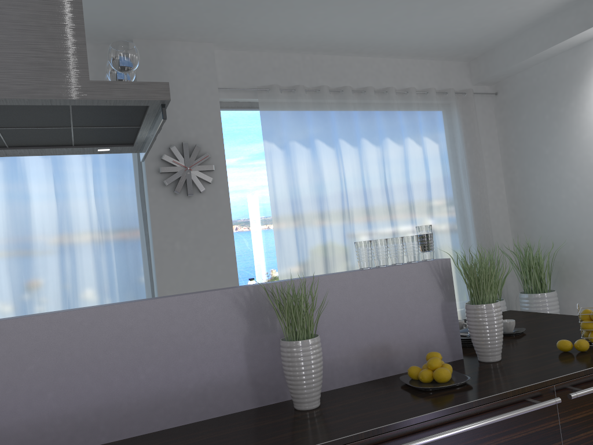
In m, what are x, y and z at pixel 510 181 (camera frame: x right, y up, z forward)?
(2.65, 0.51, 6.35)

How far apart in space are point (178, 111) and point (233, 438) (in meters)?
3.73

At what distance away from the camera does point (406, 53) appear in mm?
5870

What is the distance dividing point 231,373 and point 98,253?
2999 mm

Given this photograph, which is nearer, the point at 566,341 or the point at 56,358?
the point at 56,358

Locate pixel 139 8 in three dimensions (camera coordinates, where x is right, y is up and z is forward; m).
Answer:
(-1.28, 1.73, 4.17)

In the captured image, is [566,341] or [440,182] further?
[440,182]

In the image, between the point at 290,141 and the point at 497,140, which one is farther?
the point at 497,140

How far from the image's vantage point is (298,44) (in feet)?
17.3

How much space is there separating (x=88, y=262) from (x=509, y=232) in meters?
4.87

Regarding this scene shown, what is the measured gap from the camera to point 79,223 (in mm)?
4468

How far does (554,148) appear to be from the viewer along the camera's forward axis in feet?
18.8

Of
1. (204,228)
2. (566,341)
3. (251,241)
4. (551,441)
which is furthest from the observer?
(251,241)

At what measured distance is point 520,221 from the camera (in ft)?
20.6

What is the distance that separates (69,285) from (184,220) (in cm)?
112

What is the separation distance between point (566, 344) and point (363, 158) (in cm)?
370

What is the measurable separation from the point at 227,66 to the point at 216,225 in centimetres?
164

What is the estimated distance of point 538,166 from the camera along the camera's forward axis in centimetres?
595

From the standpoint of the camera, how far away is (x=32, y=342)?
1636 millimetres

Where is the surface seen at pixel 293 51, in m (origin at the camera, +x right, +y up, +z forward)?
(-0.03, 1.81, 5.44)

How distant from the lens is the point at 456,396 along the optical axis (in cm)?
176

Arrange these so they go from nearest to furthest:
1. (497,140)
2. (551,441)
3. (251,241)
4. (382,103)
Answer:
(551,441) < (251,241) < (382,103) < (497,140)

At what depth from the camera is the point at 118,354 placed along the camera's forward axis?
1.73m
